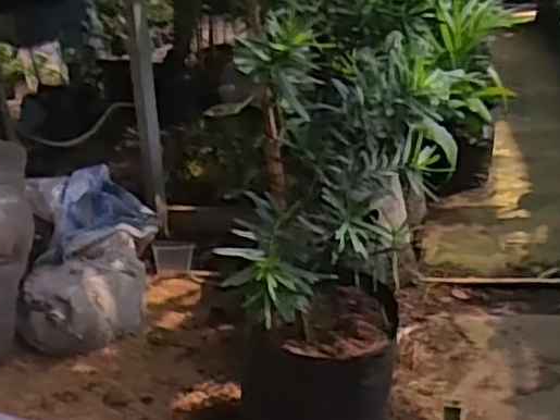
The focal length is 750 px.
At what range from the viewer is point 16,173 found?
1.533m

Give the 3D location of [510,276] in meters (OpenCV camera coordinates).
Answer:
(0.534, 0.155, 1.738)

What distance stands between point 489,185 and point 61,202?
1.184 meters

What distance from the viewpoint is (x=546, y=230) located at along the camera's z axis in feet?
5.996

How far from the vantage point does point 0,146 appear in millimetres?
1523

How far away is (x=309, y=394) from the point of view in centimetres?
111.8

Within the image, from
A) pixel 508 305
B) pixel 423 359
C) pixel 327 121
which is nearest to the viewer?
pixel 327 121

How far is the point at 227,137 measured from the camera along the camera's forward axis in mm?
2392

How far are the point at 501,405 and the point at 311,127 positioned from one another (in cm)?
57.3

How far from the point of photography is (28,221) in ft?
5.159

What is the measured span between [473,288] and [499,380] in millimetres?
409

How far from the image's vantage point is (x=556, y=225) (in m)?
1.885

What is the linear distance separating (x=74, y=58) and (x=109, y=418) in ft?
4.832

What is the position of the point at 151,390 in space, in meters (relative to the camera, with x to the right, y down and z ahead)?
(-0.245, 0.343, 1.419)

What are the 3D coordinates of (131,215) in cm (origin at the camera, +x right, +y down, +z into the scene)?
(-38.6, 1.6, 193.0)

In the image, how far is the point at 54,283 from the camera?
1586 millimetres

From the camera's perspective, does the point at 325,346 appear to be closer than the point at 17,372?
Yes

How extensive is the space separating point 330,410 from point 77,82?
69.44 inches

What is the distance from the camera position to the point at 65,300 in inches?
60.60

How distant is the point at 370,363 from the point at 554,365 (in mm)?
418

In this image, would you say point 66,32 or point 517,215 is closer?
point 517,215

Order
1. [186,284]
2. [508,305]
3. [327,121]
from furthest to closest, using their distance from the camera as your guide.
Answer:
[186,284]
[508,305]
[327,121]

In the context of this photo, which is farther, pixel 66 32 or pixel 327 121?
pixel 66 32
